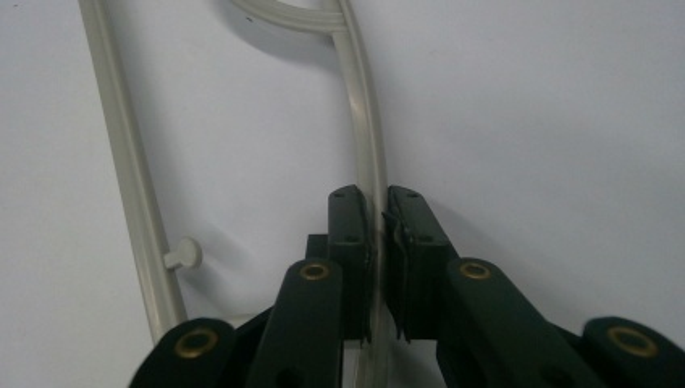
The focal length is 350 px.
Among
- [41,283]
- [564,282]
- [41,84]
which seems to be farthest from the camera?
[41,84]

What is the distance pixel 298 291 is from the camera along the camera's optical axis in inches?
2.60

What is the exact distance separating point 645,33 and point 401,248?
0.13 meters

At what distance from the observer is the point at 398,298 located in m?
0.08

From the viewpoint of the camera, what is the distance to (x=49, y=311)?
120mm

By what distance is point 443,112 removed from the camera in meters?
0.12

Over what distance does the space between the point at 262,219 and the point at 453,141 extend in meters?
0.07

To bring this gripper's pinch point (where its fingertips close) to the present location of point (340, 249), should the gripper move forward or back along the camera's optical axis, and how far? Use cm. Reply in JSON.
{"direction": "back", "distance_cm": 3.6}

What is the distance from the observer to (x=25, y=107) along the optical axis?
5.91 inches

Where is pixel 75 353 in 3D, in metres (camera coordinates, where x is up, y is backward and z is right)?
(-0.052, -0.114, -0.087)

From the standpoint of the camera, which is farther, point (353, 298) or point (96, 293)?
point (96, 293)

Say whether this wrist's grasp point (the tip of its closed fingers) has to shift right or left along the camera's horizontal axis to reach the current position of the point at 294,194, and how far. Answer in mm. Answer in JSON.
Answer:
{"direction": "left", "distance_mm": 25}

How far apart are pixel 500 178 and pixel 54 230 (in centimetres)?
16.1

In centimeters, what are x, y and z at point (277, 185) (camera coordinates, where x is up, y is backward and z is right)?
(0.3, -12.4, -2.2)

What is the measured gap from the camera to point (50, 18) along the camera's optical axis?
166 mm

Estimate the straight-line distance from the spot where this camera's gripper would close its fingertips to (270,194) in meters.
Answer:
0.04

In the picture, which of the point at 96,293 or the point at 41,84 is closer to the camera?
the point at 96,293

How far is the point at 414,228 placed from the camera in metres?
0.08

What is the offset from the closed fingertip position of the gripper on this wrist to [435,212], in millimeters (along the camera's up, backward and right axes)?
(3, -1, 21)

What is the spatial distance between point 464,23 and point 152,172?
0.428ft

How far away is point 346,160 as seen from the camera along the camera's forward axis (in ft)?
0.36

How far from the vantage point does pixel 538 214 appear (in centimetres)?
11.0

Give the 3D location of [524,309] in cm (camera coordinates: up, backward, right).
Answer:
(-2.0, -6.1, 3.2)

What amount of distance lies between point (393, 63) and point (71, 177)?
132mm

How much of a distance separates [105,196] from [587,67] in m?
0.18

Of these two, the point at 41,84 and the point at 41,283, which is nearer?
the point at 41,283

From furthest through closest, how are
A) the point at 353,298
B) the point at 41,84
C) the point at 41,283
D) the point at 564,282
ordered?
the point at 41,84, the point at 41,283, the point at 564,282, the point at 353,298
